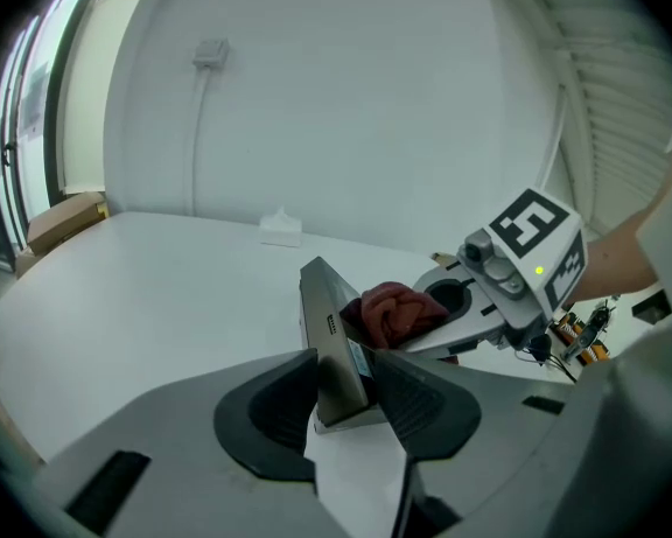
real distance the surface at column 467, row 391 to the surface at column 426, row 301 (centimeters): 10.0
the surface at column 480, row 166 distance to camera (centimeters): 59.6
spatial distance the surface at column 471, row 249 to the surface at column 492, row 167 (centimeters): 94.2
distance from the surface at column 480, row 166 to the surface at column 426, row 251 (centimeters): 48.7
lens-to-surface at column 467, row 391 distance (centimeters): 4.3
measured depth of the surface at column 471, row 249 (centimeters): 13.2
distance from camera to the surface at column 492, row 167 (centimeters): 61.2
